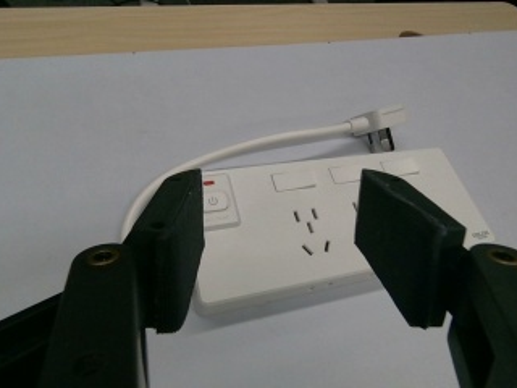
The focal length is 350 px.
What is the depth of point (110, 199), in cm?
23.6
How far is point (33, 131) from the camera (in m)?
0.252
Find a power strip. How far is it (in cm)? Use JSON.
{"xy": [281, 254], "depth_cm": 21.2}
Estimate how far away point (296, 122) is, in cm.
30.4
